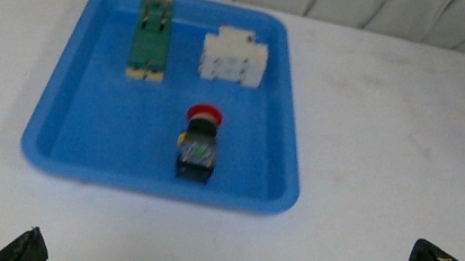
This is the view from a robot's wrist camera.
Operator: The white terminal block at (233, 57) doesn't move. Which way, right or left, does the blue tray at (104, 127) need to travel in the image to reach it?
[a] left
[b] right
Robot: b
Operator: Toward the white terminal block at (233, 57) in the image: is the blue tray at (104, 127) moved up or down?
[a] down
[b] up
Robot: b
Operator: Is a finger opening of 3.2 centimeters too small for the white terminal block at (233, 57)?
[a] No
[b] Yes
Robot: b
